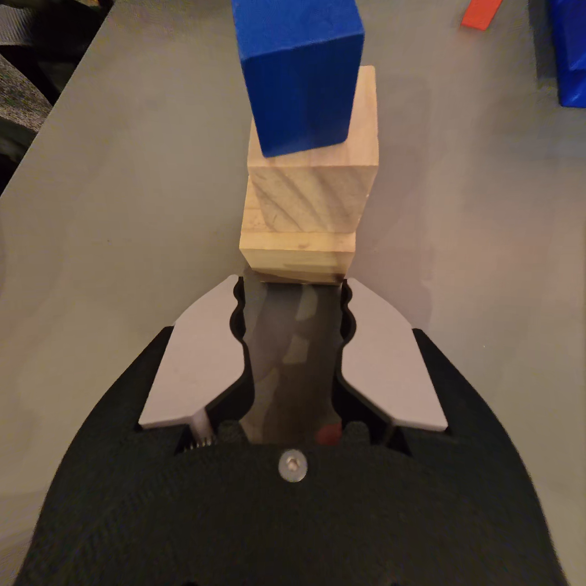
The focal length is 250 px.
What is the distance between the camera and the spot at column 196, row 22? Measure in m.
0.226 m
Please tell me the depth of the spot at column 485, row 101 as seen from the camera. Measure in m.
0.180 m
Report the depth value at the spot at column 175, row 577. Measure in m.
0.037 m
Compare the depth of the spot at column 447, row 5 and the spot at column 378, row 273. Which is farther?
The spot at column 447, row 5
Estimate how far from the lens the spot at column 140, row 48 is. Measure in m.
0.222 m
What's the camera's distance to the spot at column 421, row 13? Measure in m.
0.208 m
